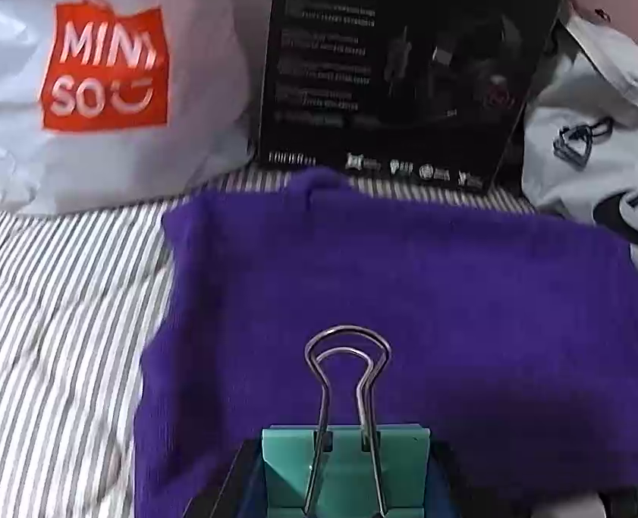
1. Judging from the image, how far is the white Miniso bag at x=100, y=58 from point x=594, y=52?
0.337 m
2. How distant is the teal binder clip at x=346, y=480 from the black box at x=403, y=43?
0.306 m
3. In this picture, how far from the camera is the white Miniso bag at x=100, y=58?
0.236 m
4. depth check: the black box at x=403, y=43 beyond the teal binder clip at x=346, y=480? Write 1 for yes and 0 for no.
1
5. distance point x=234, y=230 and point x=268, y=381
0.106 m
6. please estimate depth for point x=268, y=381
0.240 m
